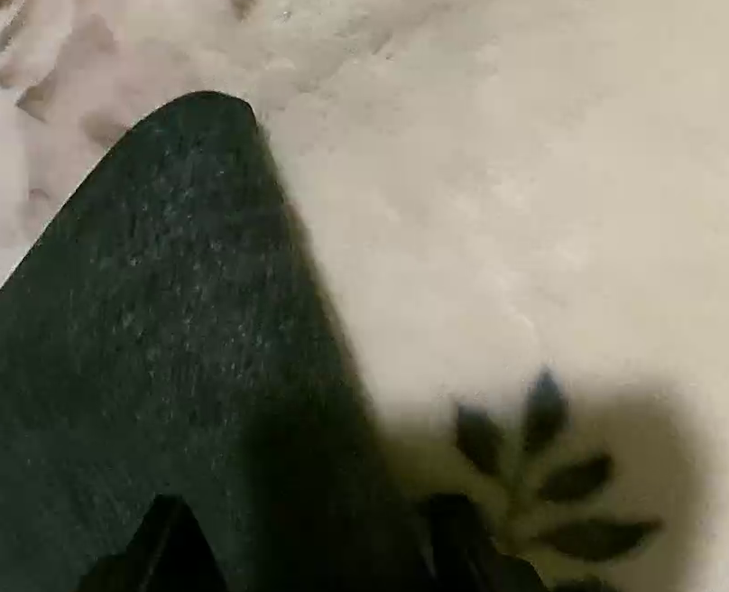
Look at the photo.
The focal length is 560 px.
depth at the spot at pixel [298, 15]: 5 in.
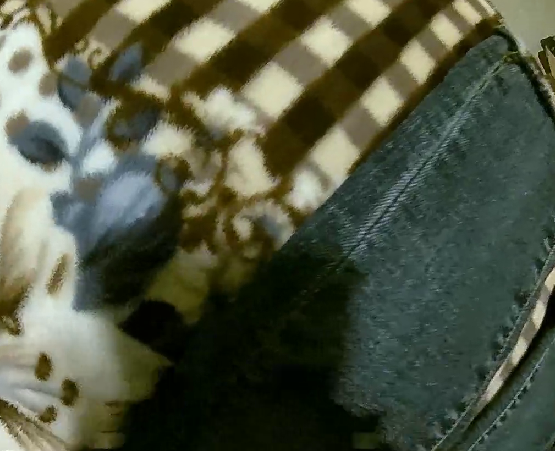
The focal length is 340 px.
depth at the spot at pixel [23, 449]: 3 in.
